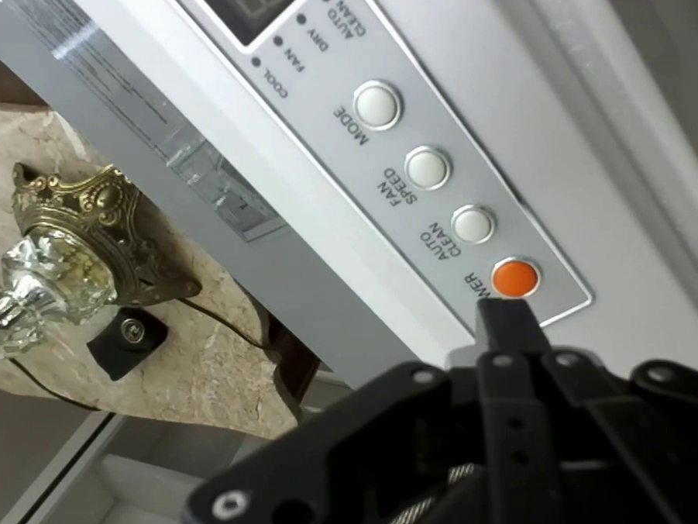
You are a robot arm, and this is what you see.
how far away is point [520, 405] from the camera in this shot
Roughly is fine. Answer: It's 100 millimetres away.
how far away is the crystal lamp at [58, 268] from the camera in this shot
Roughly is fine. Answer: It's 610 millimetres away.
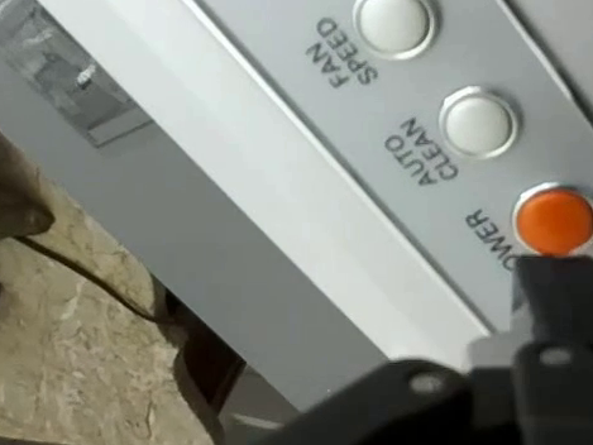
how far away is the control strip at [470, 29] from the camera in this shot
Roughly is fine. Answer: It's 159 millimetres away.
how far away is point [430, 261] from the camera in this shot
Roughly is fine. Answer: It's 192 millimetres away.
